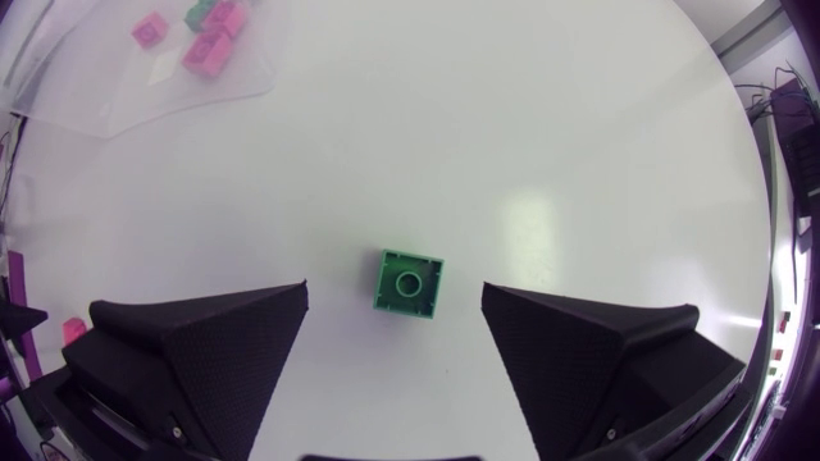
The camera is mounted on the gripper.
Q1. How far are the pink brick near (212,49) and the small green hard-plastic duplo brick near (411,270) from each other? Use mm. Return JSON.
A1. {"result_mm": 231}

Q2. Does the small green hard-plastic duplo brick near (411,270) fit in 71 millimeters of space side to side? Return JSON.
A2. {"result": true}

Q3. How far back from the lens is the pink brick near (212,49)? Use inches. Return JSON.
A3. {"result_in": 6.8}

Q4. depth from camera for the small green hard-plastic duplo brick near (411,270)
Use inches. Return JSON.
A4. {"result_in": 5.9}

